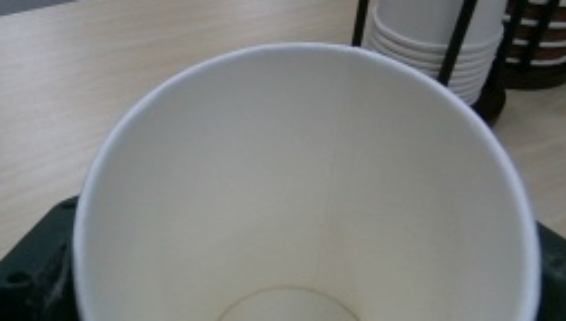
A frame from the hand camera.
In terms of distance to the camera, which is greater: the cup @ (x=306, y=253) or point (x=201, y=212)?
cup @ (x=306, y=253)

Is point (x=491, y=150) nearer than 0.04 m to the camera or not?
No

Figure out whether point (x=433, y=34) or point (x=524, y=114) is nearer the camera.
point (x=433, y=34)

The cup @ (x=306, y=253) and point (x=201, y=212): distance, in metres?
0.044

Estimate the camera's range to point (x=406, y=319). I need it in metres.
0.109

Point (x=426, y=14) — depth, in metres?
0.275

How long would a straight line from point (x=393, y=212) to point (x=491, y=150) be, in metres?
0.029

